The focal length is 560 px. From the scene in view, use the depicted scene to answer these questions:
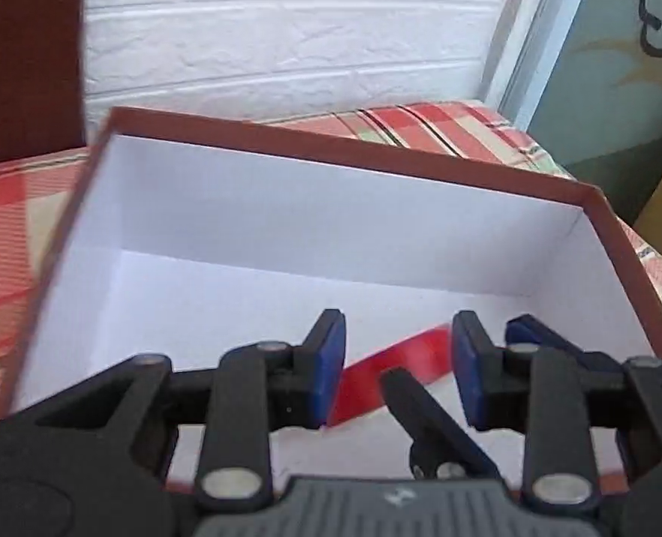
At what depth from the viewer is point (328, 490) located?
0.066 metres

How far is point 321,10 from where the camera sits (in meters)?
0.454

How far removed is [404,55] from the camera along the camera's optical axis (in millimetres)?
542

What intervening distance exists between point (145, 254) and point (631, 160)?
1.037 metres

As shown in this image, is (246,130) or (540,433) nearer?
(540,433)

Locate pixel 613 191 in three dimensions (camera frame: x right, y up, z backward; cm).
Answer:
(59.5, 15.2, -107.4)

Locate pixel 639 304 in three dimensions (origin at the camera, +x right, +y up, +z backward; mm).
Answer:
(155, -22, -254)

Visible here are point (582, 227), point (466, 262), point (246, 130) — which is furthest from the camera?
point (466, 262)

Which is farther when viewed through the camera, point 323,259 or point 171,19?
point 171,19

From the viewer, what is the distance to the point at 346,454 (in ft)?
0.856

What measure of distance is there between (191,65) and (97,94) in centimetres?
8.1

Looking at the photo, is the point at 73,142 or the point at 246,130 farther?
the point at 73,142

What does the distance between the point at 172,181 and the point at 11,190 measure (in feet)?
0.457

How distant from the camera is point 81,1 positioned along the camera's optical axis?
1.051 feet

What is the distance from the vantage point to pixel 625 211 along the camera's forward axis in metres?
1.185

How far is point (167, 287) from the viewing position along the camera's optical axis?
1.013ft

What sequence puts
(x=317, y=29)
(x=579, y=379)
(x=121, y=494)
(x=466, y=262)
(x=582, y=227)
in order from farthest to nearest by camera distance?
(x=317, y=29)
(x=466, y=262)
(x=582, y=227)
(x=579, y=379)
(x=121, y=494)

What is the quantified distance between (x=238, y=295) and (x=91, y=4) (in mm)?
234

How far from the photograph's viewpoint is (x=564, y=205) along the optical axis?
1.001 ft

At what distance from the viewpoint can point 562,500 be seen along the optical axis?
59mm

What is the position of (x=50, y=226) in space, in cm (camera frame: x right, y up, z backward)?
(-17.3, 2.1, -31.4)

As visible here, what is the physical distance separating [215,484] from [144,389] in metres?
0.027

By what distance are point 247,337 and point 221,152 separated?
0.325ft
